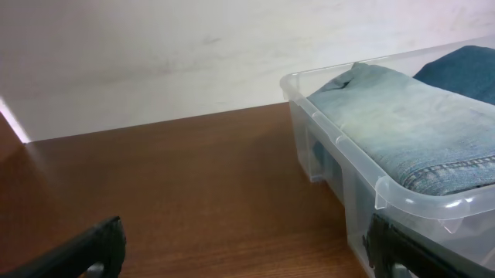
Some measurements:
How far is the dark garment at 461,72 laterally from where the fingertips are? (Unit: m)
About 0.271 metres right, I think.
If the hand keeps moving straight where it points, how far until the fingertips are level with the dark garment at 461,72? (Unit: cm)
Close to 25.1 centimetres.
